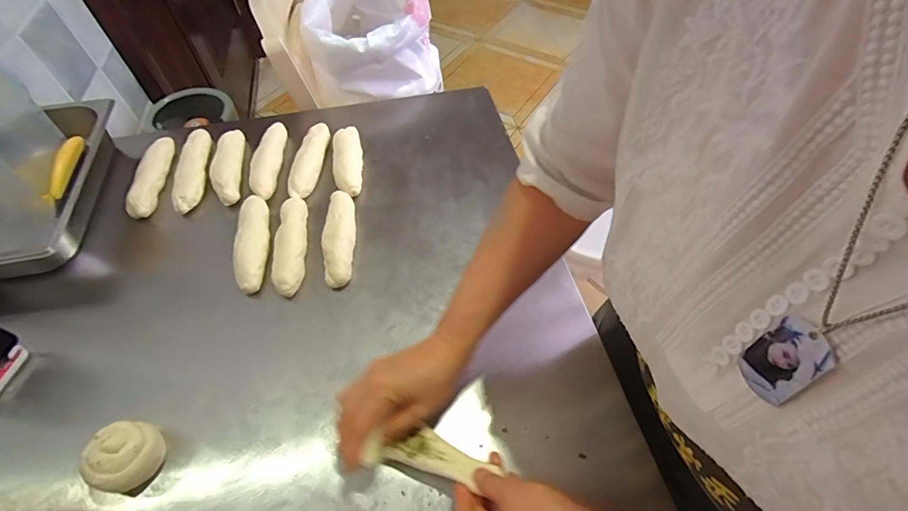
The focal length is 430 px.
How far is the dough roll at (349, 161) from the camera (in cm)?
66.9
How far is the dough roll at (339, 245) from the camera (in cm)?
58.8
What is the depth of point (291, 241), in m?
0.569
